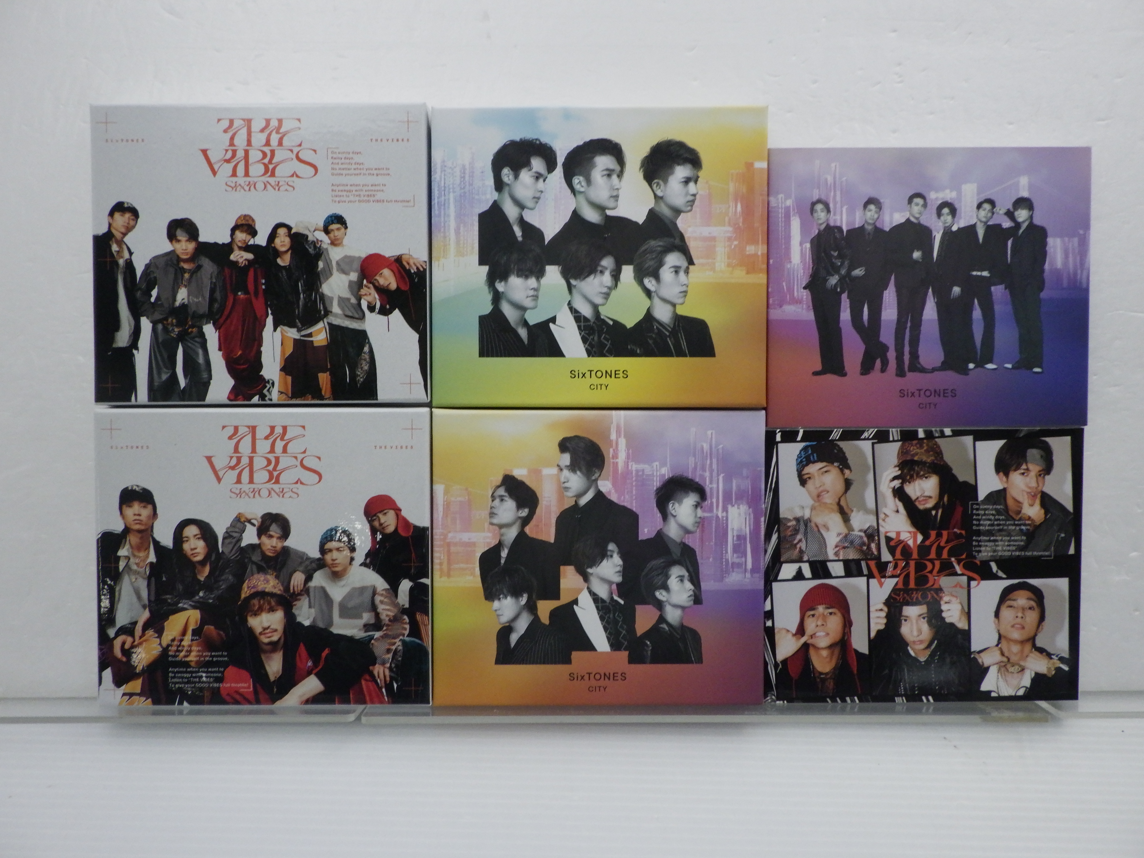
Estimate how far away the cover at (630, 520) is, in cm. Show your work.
Endpoints: (432, 556), (762, 556)
True size ≈ 15.0 cm
Apparent size = 762 - 432 = 330 px
Focal length ≈ 920 px
Distance from the camera = focal length × true size / apparent size = 920 × 15.0 / 330 = 41.8 cm
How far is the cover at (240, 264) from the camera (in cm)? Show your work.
Endpoints: (92, 253), (428, 253)
True size ≈ 15.2 cm
Apparent size = 428 - 92 = 336 px
Distance from the camera = focal length × true size / apparent size = 920 × 15.2 / 336 = 41.6 cm
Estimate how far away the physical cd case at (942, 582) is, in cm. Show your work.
Endpoints: (766, 564), (1079, 564)
True size ≈ 14.4 cm
Apparent size = 1079 - 766 = 313 px
Distance from the camera = focal length × true size / apparent size = 920 × 14.4 / 313 = 42.3 cm
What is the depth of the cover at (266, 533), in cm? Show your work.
Endpoints: (98, 554), (429, 556)
True size ≈ 15.0 cm
Apparent size = √((429 - 98)² + (556 - 554)²) = 331 px
Distance from the camera = focal length × true size / apparent size = 920 × 15.0 / 331 = 41.7 cm
